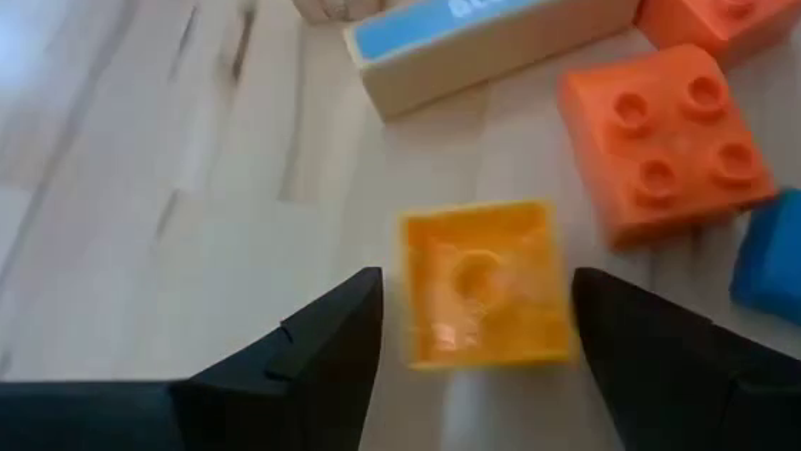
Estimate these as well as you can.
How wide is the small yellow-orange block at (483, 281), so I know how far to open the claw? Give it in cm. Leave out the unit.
3.0

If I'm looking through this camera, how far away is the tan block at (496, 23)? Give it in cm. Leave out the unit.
11.0

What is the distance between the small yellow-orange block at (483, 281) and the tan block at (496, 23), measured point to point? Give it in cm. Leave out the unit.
6.1

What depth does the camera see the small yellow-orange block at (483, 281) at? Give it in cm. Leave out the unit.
9.1

